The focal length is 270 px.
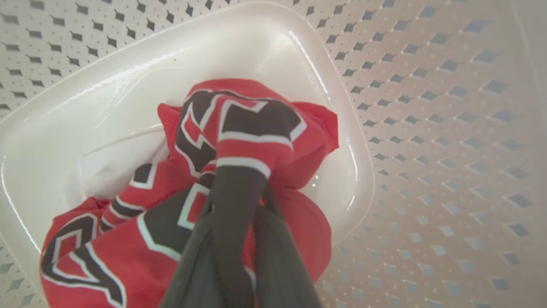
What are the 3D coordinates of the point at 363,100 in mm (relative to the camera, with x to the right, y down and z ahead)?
(64, -38, 201)

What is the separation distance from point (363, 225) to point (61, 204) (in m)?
0.223

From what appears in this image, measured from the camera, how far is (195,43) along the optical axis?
17.8 centimetres

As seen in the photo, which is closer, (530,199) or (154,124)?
(530,199)

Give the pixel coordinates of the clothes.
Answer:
(250, 118)

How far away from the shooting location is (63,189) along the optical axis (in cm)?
17.9

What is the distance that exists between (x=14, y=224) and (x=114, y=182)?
0.217 ft

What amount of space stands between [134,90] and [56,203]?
98mm

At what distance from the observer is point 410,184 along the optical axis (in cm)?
19.6

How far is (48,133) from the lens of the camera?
6.72 inches

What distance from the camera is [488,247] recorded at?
14.6cm

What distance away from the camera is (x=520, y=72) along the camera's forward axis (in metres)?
0.116

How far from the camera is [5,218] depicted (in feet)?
0.499

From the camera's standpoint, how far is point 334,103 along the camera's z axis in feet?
0.683

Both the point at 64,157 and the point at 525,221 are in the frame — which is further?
the point at 64,157

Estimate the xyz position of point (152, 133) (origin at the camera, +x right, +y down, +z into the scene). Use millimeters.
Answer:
(-83, -14, 181)

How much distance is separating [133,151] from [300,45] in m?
0.138
